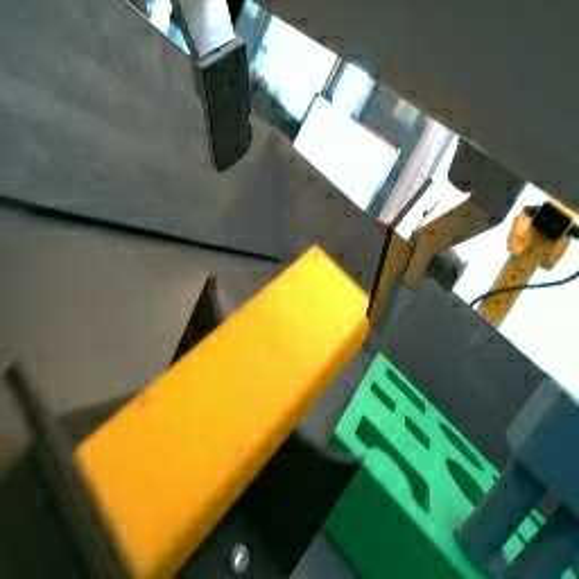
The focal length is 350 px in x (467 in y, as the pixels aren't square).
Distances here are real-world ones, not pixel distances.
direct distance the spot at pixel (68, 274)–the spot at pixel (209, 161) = 278 millimetres
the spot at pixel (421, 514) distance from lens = 228 millimetres
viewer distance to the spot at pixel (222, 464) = 143 millimetres
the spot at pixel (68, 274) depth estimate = 266 millimetres
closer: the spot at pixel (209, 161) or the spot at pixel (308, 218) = the spot at pixel (209, 161)
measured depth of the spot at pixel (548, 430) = 202 millimetres
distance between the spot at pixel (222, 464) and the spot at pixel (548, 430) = 187 millimetres
